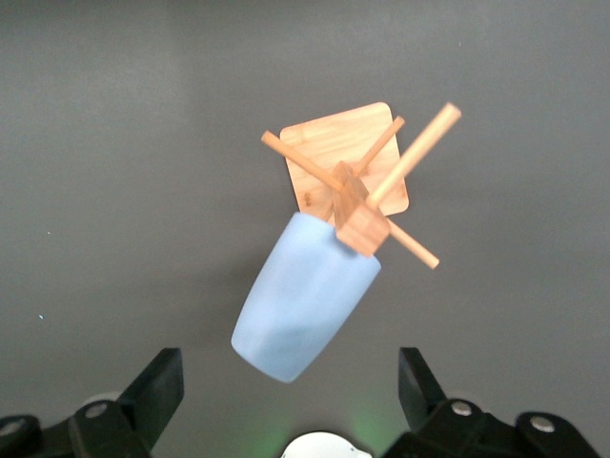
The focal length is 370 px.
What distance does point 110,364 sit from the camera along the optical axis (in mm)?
651

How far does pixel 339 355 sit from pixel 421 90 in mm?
440

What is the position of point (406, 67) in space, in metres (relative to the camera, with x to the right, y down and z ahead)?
(0.139, -0.229, 0.515)

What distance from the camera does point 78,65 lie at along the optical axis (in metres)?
0.530

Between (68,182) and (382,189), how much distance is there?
54.2 cm

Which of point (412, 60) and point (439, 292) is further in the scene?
point (439, 292)

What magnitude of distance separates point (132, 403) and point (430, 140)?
19.4 centimetres

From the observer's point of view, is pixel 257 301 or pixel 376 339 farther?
pixel 376 339

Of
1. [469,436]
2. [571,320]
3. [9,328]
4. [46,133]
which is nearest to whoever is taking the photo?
[469,436]

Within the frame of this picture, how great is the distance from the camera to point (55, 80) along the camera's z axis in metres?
0.536

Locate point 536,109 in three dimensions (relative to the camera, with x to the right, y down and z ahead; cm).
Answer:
(32.7, -17.3, 52.3)

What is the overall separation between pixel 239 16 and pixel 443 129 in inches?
16.39

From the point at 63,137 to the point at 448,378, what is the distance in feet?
2.415

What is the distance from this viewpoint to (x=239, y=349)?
259mm

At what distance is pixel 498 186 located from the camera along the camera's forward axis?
55.2cm

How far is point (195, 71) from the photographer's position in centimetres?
52.6

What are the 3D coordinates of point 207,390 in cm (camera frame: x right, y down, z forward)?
(-18.0, 28.7, 65.7)

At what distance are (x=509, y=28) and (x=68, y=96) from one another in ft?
2.087

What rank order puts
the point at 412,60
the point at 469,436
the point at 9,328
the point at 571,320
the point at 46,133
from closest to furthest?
the point at 469,436, the point at 412,60, the point at 46,133, the point at 571,320, the point at 9,328

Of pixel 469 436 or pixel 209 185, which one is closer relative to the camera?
pixel 469 436

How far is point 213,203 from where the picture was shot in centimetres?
57.2

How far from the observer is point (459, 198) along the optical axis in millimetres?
558

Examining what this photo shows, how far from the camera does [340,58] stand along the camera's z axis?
1.691 feet
